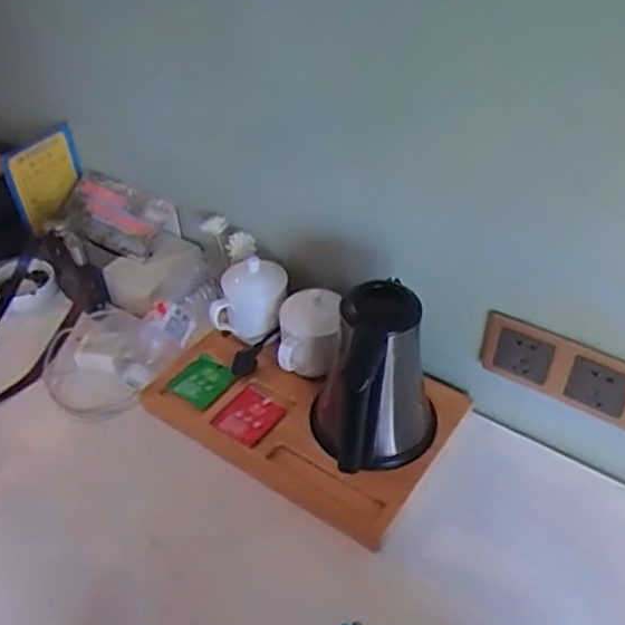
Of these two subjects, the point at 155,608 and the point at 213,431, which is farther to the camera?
the point at 213,431

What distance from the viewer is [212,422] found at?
838 mm

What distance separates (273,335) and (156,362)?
159 millimetres

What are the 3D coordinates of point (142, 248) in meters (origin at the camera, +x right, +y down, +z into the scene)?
(-0.252, -0.095, 0.994)

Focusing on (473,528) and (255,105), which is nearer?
(473,528)

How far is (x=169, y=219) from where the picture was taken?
3.331 feet

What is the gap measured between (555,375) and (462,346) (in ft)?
0.387

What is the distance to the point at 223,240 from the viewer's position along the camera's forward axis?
950 millimetres

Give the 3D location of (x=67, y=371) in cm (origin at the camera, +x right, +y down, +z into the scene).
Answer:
(-33.6, 8.0, 92.1)

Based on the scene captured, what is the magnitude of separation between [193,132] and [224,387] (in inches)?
15.67

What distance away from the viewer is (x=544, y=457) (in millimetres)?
833

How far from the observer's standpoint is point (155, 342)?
0.896 meters

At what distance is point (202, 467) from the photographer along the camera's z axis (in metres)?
0.817

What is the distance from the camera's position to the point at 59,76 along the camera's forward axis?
890 millimetres

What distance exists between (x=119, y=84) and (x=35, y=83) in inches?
6.00

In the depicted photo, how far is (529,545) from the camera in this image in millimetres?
738

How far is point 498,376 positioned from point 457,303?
0.110 m

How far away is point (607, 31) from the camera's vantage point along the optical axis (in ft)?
1.678

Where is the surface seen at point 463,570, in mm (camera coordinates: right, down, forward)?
(159, 272, 706)

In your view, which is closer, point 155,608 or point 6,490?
point 155,608

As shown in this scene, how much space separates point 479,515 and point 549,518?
82mm

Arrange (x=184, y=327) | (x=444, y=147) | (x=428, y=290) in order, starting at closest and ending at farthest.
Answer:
(x=444, y=147), (x=428, y=290), (x=184, y=327)

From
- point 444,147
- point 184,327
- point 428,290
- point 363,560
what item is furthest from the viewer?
point 184,327
